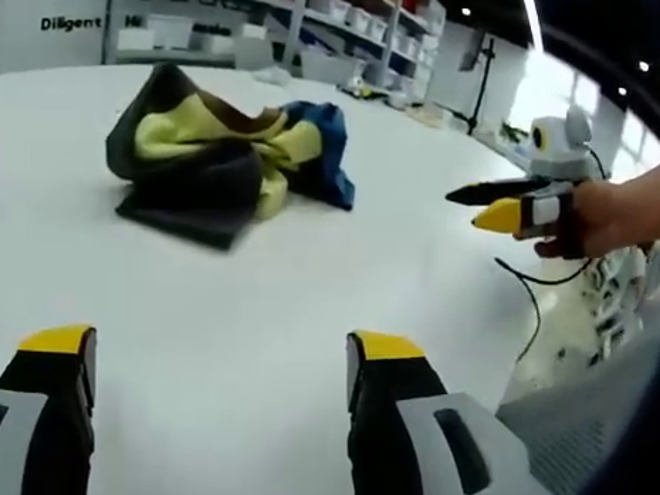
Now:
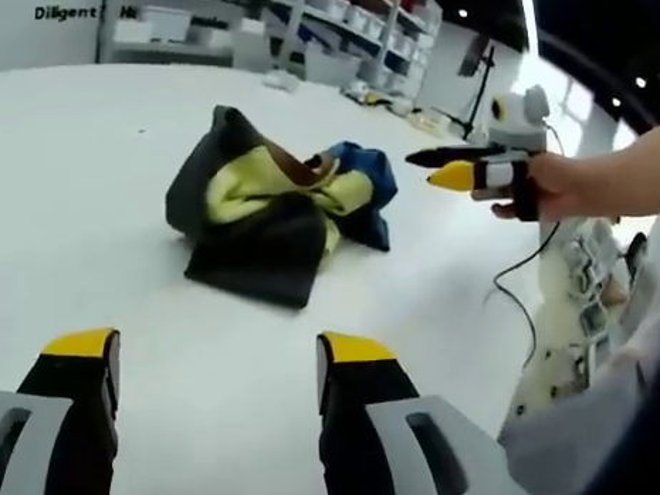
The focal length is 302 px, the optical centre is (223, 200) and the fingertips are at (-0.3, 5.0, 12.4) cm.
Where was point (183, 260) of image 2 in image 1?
[117, 199]
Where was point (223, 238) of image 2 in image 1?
[151, 175]
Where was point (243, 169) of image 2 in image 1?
[177, 115]
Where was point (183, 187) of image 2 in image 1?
[119, 131]
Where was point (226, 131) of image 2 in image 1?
[160, 79]
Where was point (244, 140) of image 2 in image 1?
[179, 88]
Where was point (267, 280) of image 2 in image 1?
[196, 218]
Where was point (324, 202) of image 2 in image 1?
[268, 151]
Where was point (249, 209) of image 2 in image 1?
[179, 150]
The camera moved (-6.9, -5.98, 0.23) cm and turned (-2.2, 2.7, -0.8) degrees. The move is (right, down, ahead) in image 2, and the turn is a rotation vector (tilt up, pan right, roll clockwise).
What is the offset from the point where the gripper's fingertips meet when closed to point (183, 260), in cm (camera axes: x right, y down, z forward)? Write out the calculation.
Match in image 1: (117, 199)
Lens distortion: small
Corrected for the turn = (117, 199) rotated by (2.2, -2.7, 0.8) degrees = (101, 186)
Parallax in x = 101 - 183 = -82 px
Pixels from centre = 101 - 223 = -122 px
Depth = (focal length * move right - pixels from centre * move ahead) / parallax = (302 * (-6.9) - (-122) * 0.23) / (-82) = (-2083.8 - (-28.06)) / (-82) = -2055.74 / (-82) = 25.1 cm
Right of the camera = (x - centre x) * depth / focal length = (183 - 223) * 25.1 / 302 = -3.3 cm
Down from the camera = (y - centre y) * depth / focal length = (260 - 200) * 25.1 / 302 = 5.0 cm
From the fingertips = (right, down, depth) - fingertips = (-3.3, 5.0, 25.1) - (-0.3, 5.0, 12.4) = (-3.0, 0.0, 12.7) cm
Between the fingers? no
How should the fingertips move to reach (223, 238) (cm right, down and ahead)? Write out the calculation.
Match in image 1: (151, 175)
Lens distortion: small
Corrected for the turn = (151, 175) rotated by (2.2, -2.7, 0.8) degrees = (136, 162)
Parallax in x = 136 - 223 = -87 px
Pixels from centre = 136 - 223 = -87 px
Depth = (focal length * move right - pixels from centre * move ahead) / parallax = (302 * (-6.9) - (-87) * 0.23) / (-87) = (-2083.8 - (-20.01)) / (-87) = -2063.79 / (-87) = 23.7 cm
Right of the camera = (x - centre x) * depth / focal length = (223 - 223) * 23.7 / 302 = 0.0 cm
Down from the camera = (y - centre y) * depth / focal length = (238 - 200) * 23.7 / 302 = 3.0 cm
From the fingertips = (right, down, depth) - fingertips = (0.0, 3.0, 23.7) - (-0.3, 5.0, 12.4) = (0.3, -2.0, 11.3) cm
Between the fingers? no
